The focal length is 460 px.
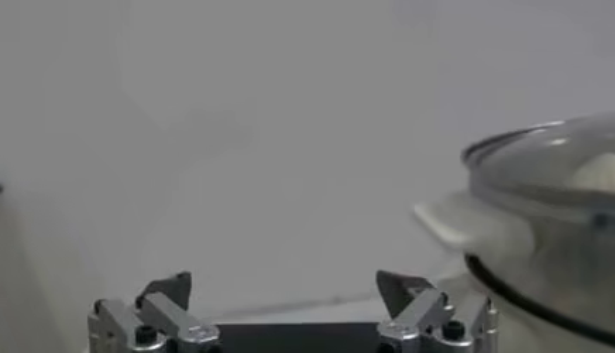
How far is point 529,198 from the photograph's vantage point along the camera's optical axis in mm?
249

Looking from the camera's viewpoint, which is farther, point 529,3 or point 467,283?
point 529,3

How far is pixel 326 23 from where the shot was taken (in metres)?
0.563

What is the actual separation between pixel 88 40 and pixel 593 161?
54.0 cm

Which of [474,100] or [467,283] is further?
[474,100]

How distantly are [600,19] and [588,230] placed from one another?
1.558 feet

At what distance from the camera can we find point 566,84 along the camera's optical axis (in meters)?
0.597

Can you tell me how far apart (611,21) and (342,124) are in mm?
344

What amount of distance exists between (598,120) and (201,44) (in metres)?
0.417

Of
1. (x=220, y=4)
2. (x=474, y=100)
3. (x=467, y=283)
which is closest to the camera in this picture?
(x=467, y=283)

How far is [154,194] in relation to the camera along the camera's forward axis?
0.579m

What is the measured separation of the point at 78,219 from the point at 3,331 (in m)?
0.192

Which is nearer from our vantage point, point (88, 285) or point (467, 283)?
point (467, 283)

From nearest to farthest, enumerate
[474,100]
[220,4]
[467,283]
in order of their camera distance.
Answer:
[467,283] < [220,4] < [474,100]

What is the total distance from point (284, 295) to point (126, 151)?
27.7 centimetres

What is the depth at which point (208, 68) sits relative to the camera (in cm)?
56.0

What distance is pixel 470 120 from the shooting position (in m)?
0.596

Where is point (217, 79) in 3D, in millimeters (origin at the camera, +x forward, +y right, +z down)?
(563, -112, -119)

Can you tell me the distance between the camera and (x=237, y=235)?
0.596m

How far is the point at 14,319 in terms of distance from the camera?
587 millimetres

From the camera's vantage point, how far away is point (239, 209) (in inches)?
23.27

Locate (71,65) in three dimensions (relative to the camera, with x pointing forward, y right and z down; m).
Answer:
(0.544, -0.293, -0.137)

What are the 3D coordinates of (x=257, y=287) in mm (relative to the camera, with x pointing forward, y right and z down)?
(610, -68, 146)
